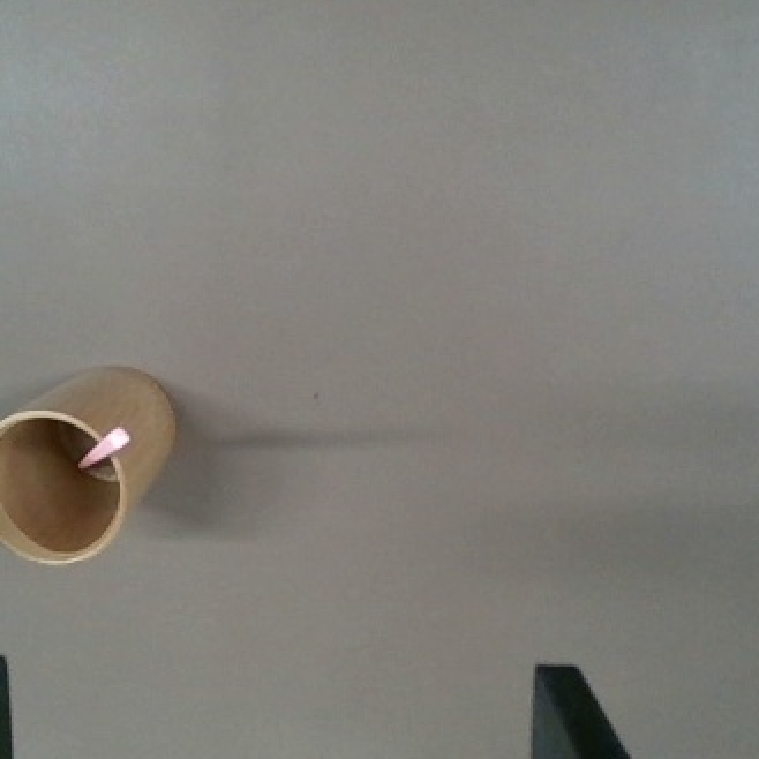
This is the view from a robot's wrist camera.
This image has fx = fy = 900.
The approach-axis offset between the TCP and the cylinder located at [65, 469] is 37.3 centimetres.
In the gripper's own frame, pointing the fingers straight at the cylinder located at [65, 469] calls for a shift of 15.0 centimetres left and 5.0 centimetres down.
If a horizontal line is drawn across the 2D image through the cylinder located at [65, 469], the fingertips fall below it.
